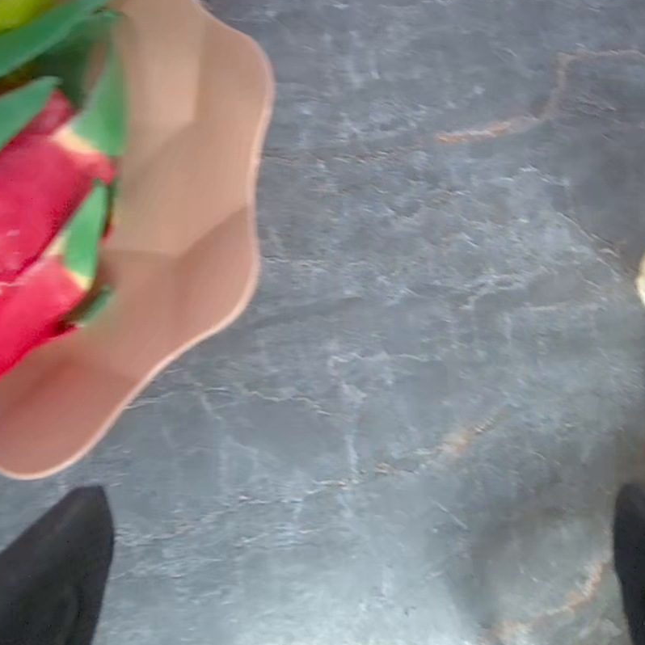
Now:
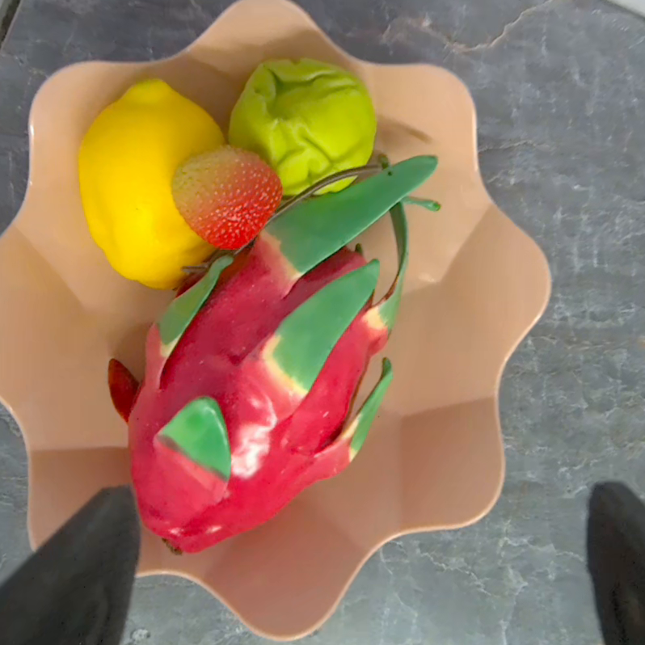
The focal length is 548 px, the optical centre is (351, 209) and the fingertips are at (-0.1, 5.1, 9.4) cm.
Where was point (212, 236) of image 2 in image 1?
out of view
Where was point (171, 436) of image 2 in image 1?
out of view
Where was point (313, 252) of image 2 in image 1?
out of view
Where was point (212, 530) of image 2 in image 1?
out of view
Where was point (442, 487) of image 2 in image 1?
[207, 302]
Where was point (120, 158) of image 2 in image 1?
out of view
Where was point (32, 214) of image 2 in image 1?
out of view
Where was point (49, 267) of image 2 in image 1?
out of view
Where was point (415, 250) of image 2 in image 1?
[153, 88]
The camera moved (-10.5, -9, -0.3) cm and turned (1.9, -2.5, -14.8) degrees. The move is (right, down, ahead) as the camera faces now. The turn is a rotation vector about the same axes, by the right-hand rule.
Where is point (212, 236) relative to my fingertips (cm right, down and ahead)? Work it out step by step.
In image 1: out of view, so can't triangulate
Depth by eye ≈ 20.1 cm
Right of the camera = (x - centre x) × depth / focal length = (212 - 351) × 20.1 / 548 = -5.1 cm
Down from the camera = (y - centre y) × depth / focal length = (236 - 209) × 20.1 / 548 = 1.0 cm
From the fingertips = (right, down, depth) - fingertips = (-5.1, 1.0, 20.1) - (-0.1, 5.1, 9.4) = (-5.0, -4.1, 10.7) cm
Is that point where the fingertips would close? no
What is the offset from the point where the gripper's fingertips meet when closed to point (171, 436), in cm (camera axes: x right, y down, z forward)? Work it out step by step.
In image 1: out of view, so can't triangulate
Depth by eye ≈ 18.6 cm
Right of the camera ≈ -6.1 cm
Down from the camera ≈ 7.2 cm
From the fingertips = (right, down, depth) - fingertips = (-6.1, 7.2, 18.6) - (-0.1, 5.1, 9.4) = (-6.0, 2.1, 9.2) cm
Is that point where the fingertips would close? no
